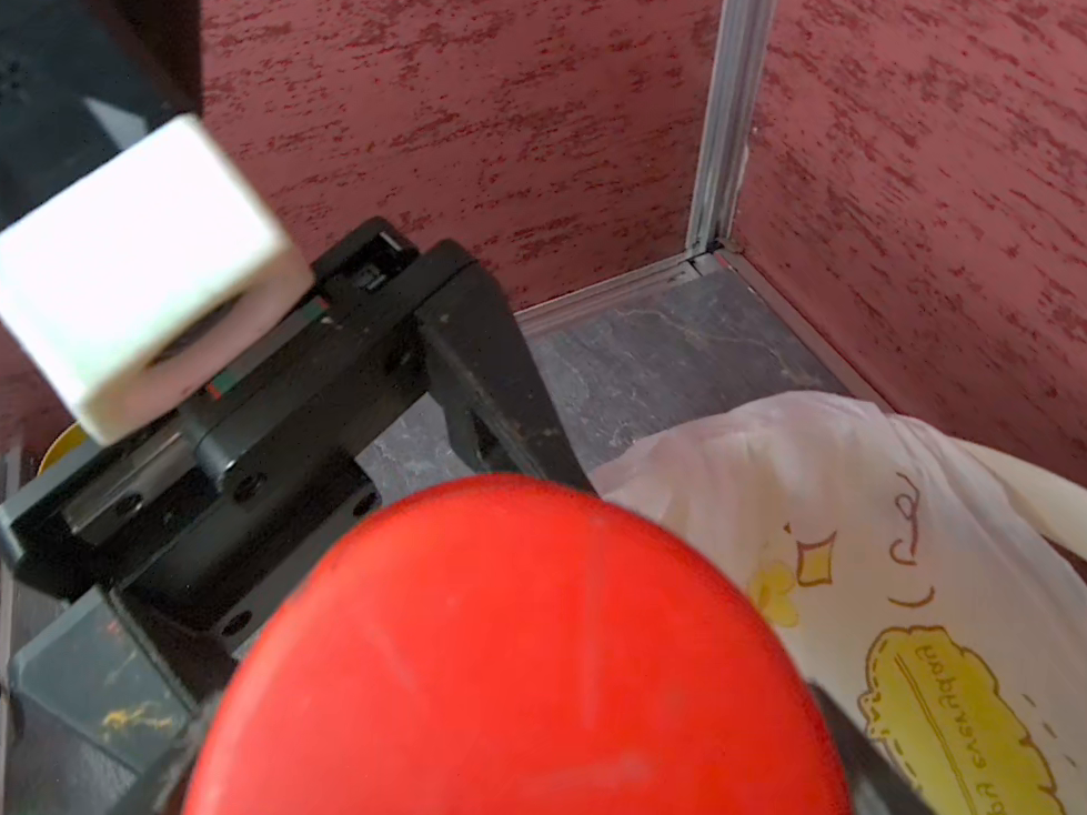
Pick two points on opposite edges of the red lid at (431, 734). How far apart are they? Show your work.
Physical span ≈ 5.7 cm
Edge pixels: (210, 734), (824, 736)
Apparent span = sqrt((824 - 210)^2 + (736 - 734)^2) = 614 px
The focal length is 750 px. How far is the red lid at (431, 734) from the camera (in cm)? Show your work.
Depth = focal length * physical span / apparent span = 750 * 5.7 / 614 = 7.0 cm
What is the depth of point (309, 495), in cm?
17.7
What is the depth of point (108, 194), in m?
0.085
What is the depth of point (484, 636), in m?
0.070
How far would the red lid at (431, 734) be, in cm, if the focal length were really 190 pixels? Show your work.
Depth = focal length * physical span / apparent span = 190 * 5.7 / 614 = 1.8 cm
